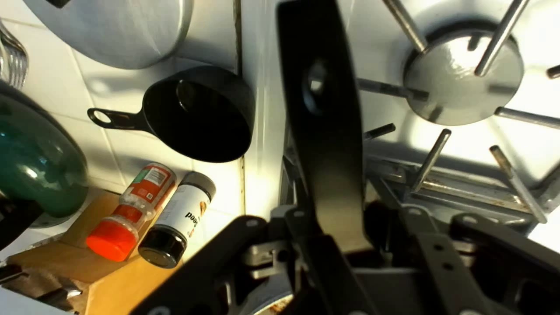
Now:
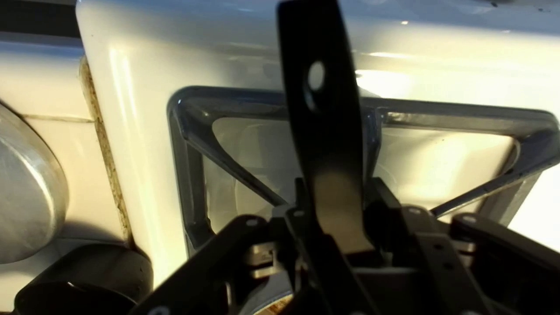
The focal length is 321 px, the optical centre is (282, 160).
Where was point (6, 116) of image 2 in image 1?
out of view
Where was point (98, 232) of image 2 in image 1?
[211, 54]
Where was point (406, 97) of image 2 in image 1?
out of view
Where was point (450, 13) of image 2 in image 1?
out of view
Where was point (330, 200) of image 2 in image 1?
moved
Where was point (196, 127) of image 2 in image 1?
out of view
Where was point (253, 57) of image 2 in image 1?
out of view
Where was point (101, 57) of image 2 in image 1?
out of view
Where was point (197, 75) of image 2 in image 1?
out of view
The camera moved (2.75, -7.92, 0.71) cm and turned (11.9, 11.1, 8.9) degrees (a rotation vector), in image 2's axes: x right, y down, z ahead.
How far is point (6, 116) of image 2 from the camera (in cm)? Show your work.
Match in image 1: out of view, so can't triangulate
Depth by eye: about 19.6 cm
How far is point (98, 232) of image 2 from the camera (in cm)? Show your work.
Match in image 1: (211, 54)
Lens distortion: small
With the camera's turn undone = (211, 54) rotated by (-11.9, -11.1, -8.9) degrees = (136, 137)
Parallax in y = 137 - 232 = -95 px
Pixels from centre = 137 - 160 = -23 px
Depth = (focal length * move down - pixels from centre * move ahead) / parallax = (321 * (-7.92) - (-23) * 0.71) / (-95) = (-2542.32 - (-16.33)) / (-95) = -2525.99 / (-95) = 26.6 cm
